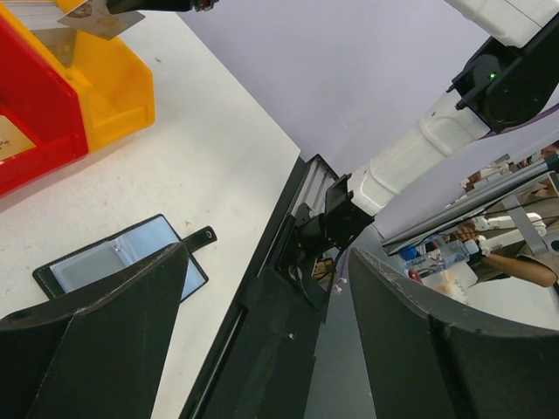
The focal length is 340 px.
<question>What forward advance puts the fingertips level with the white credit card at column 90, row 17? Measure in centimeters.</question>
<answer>about 27.9cm</answer>
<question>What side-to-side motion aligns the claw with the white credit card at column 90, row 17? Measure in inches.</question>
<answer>7.3in to the left</answer>
